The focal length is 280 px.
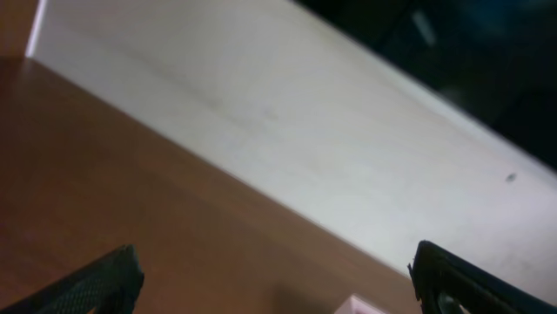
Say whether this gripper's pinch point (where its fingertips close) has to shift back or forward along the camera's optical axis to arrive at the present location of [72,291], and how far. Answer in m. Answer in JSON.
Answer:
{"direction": "back", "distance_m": 0.030}

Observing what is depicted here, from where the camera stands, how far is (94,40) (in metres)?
0.595

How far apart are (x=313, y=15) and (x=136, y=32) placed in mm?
368

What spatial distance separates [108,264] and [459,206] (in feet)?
2.445

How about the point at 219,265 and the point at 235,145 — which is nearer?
the point at 219,265

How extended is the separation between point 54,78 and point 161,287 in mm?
531

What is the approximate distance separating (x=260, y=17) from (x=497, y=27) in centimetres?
48.0

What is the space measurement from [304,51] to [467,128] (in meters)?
0.383

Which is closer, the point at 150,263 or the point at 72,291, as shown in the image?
the point at 72,291

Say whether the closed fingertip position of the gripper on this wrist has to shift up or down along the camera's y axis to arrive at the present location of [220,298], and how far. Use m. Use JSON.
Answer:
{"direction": "down", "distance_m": 0.147}

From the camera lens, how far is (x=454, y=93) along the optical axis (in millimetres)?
609

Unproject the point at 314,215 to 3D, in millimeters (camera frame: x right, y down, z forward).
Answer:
(86, 142, 690)

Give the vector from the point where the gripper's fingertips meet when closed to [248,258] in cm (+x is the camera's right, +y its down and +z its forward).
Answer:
(-4.8, 12.8, 35.8)

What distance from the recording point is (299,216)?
675mm

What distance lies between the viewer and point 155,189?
47.1 cm

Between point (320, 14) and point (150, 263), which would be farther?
point (320, 14)

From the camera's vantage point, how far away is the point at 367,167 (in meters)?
0.640

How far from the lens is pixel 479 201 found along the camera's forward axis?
2.119 ft

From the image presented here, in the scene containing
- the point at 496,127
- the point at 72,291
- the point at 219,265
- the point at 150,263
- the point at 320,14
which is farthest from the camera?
the point at 496,127

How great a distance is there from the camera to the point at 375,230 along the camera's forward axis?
0.690 meters

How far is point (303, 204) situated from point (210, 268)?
33.0cm

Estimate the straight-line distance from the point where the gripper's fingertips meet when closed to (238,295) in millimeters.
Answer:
329

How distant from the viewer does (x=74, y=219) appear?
0.341 meters

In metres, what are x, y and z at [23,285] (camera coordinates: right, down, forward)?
(-0.234, 0.117, 0.257)

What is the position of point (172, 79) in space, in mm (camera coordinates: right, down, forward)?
(-230, -168, 610)

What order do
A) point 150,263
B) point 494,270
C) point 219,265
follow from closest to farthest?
point 150,263 → point 219,265 → point 494,270

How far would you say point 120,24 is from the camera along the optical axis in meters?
0.581
